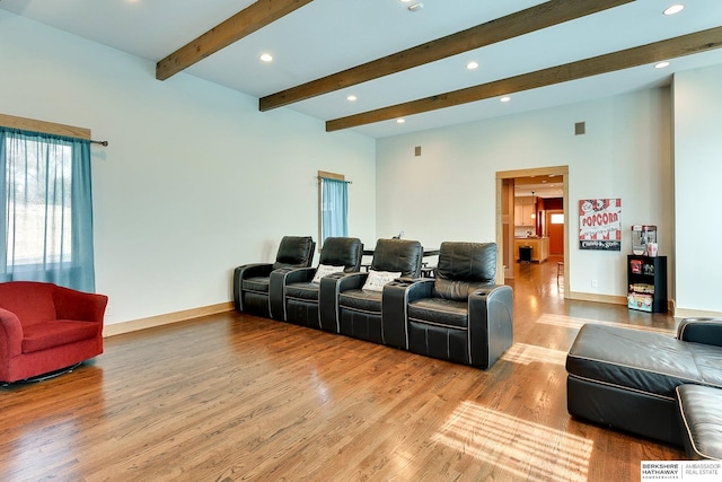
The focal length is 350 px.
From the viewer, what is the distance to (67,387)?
2.76 m

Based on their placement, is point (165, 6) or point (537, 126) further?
point (537, 126)

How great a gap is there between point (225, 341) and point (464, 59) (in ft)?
14.6

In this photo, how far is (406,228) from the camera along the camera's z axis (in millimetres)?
7926

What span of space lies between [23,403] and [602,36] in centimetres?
633

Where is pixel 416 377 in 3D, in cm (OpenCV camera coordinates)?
(47, 114, 292)

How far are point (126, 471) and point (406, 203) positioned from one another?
683 cm

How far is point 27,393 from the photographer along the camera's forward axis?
2.66 m

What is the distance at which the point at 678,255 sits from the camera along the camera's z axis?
4.75 m

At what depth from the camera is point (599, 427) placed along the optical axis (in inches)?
85.0

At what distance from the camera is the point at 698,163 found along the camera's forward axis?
4602 mm

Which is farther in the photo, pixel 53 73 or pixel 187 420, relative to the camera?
pixel 53 73

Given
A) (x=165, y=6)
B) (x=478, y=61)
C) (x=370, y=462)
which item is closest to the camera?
(x=370, y=462)

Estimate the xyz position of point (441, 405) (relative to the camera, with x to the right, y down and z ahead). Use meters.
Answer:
(0.56, 1.15, 2.45)

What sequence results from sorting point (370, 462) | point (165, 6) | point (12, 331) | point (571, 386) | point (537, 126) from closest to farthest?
point (370, 462) < point (571, 386) < point (12, 331) < point (165, 6) < point (537, 126)

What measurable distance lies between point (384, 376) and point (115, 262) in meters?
3.44

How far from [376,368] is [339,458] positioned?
1.26 m

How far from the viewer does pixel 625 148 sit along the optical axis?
18.2 feet

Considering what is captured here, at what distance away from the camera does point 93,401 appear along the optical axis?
2.54m

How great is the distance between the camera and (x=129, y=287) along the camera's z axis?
4266 mm

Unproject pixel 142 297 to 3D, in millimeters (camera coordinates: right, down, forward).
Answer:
(-2743, 709, 4395)

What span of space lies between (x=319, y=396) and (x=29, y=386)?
232 centimetres

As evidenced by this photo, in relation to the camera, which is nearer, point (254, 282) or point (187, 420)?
point (187, 420)
